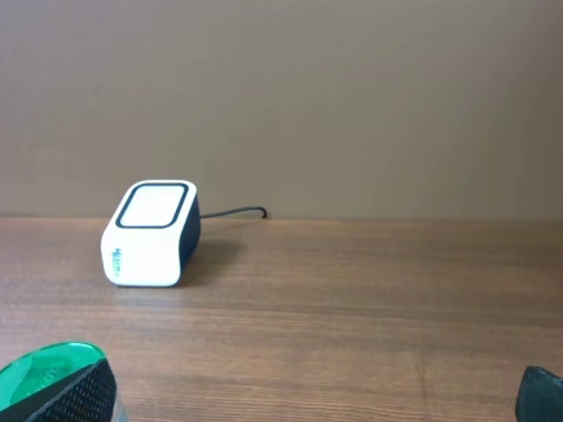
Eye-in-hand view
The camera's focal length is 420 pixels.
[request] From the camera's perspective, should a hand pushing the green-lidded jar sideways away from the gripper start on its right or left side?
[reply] right
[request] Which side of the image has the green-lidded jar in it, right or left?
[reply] left
